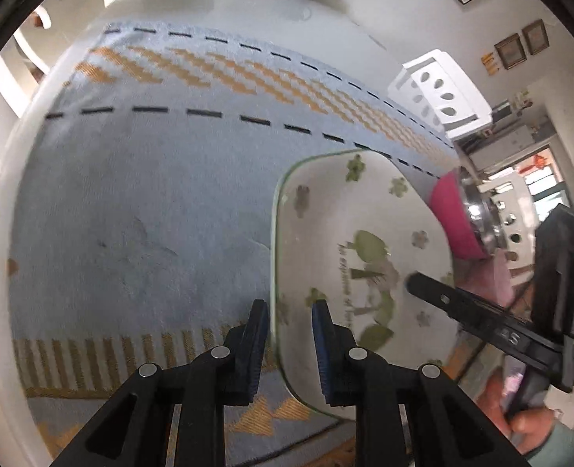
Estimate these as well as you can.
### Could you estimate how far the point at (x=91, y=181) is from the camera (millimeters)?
around 100mm

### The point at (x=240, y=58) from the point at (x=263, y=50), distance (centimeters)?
around 4.7cm

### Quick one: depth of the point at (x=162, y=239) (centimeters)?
around 11.4cm

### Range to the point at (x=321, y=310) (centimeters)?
around 10.5cm

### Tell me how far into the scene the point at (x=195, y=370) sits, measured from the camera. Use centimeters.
around 6.3cm

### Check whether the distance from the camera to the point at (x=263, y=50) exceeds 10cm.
yes

